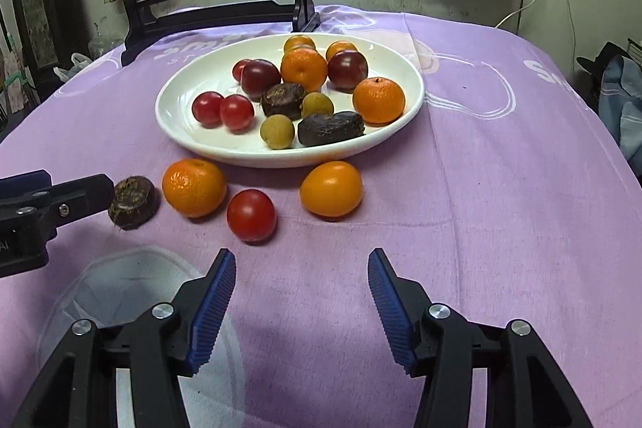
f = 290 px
Question: Which side edge of the frame is the purple cloth located at (505, 198) closest to: right or left?
A: right
B: left
Answer: A: right

Question: Should the operator aim the camera further left or right to frame the white plate located at (210, 72) in the middle?
A: right
B: left
Answer: B: left

